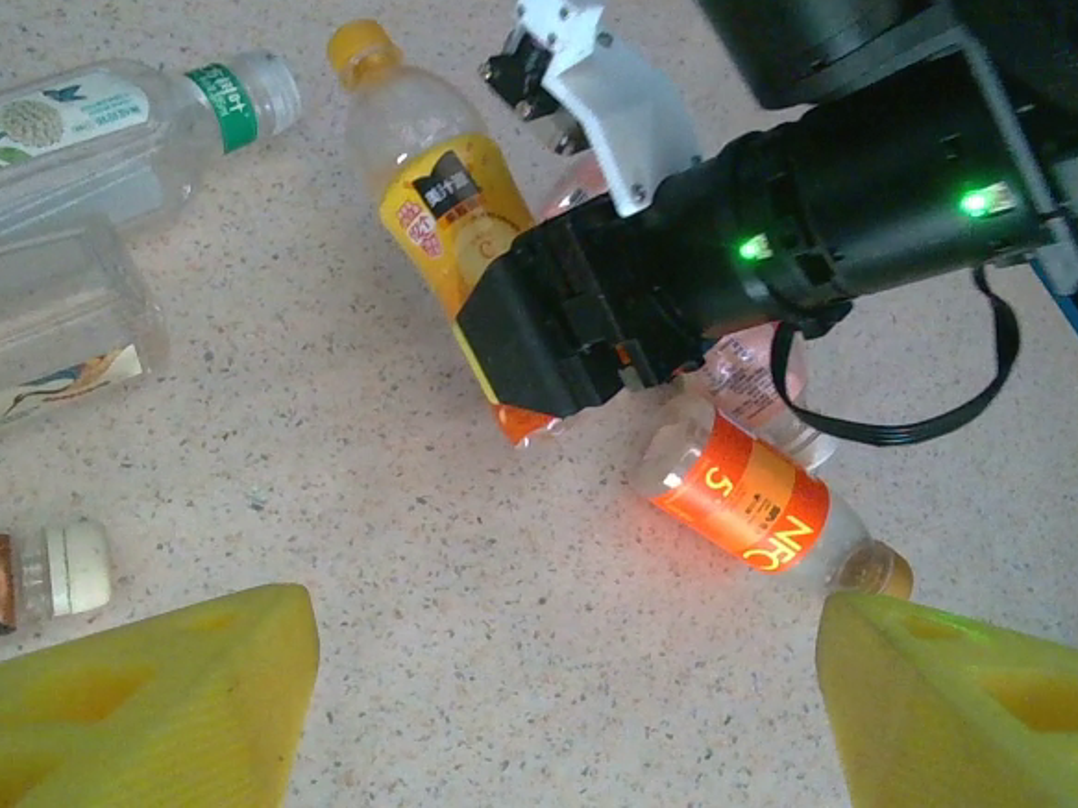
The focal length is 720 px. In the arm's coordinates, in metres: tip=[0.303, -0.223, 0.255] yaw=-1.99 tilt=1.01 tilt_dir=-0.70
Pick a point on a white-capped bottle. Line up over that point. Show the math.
White-capped bottle: at (117, 137)
Where the gripper would land: (328, 700)
Offset right in the image ≈ -0.124 m
Offset up in the image ≈ 0.207 m
Image right, in the arm's axes = (cos(yaw), sin(yaw)) = (cos(-1.99), sin(-1.99)) = (-0.407, -0.913)
Image up, in the arm's axes = (-sin(yaw), cos(yaw)) = (0.913, -0.407)
Move = offset right · image right + offset up · image up = -0.124 · (-0.407, -0.913) + 0.207 · (0.913, -0.407) = (0.239, 0.029) m
Target = tip + move = (0.303, -0.223) + (0.239, 0.029) = (0.542, -0.194) m
Length of the move = √(0.239² + 0.029²) = 0.241 m
Lined up to begin with (within 0.02 m)? 0.241 ≥ 0.02, so no
